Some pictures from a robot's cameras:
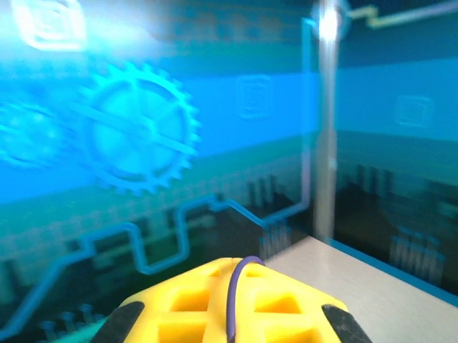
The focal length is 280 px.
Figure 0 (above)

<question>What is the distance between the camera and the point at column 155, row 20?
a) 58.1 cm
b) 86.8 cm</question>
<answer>a) 58.1 cm</answer>
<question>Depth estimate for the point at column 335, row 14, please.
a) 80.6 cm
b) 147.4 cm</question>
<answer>a) 80.6 cm</answer>
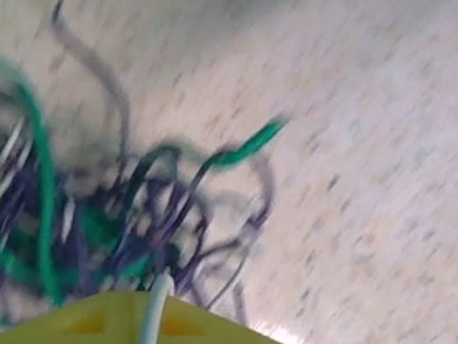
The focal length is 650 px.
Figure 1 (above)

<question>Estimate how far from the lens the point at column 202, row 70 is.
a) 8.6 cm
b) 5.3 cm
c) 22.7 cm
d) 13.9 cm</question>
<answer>c) 22.7 cm</answer>
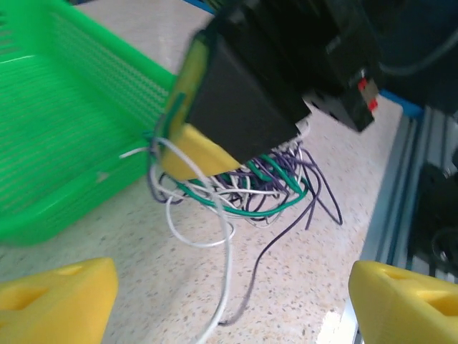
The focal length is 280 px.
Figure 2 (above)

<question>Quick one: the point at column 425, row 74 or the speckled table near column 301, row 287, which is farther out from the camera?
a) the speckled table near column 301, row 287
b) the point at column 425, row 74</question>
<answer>b) the point at column 425, row 74</answer>
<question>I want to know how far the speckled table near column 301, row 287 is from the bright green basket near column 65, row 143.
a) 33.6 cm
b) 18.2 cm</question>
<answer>a) 33.6 cm</answer>
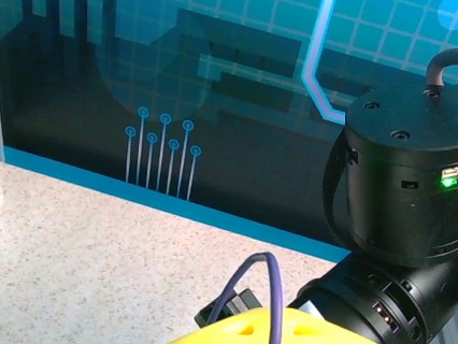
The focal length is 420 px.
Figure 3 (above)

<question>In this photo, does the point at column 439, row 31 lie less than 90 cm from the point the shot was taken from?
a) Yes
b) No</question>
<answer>a) Yes</answer>
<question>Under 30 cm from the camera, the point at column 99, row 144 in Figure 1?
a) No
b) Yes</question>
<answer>b) Yes</answer>
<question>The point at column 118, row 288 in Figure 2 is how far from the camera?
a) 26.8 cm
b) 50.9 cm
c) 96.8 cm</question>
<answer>a) 26.8 cm</answer>
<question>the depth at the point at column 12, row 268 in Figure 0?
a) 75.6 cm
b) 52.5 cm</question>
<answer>b) 52.5 cm</answer>
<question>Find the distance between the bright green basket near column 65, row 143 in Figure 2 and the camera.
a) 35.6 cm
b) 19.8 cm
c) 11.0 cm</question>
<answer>a) 35.6 cm</answer>
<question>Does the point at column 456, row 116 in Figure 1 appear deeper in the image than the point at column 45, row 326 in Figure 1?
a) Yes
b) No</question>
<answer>a) Yes</answer>
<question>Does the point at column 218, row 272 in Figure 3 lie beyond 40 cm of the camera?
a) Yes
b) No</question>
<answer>a) Yes</answer>
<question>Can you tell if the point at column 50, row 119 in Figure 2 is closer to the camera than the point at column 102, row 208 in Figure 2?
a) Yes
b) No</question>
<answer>b) No</answer>
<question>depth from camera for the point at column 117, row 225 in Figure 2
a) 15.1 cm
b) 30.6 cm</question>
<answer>b) 30.6 cm</answer>
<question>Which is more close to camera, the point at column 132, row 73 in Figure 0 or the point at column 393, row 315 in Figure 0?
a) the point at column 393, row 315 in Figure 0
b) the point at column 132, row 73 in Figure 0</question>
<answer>b) the point at column 132, row 73 in Figure 0</answer>
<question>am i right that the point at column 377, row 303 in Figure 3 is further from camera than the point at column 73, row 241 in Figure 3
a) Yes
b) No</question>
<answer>b) No</answer>
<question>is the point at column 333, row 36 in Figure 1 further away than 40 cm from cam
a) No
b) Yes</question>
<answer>a) No</answer>
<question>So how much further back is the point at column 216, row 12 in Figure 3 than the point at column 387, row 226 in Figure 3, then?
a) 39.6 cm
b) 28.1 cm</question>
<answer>a) 39.6 cm</answer>
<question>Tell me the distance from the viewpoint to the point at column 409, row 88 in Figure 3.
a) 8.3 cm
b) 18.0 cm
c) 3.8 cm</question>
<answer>b) 18.0 cm</answer>
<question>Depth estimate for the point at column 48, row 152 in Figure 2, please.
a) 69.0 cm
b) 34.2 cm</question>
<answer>b) 34.2 cm</answer>
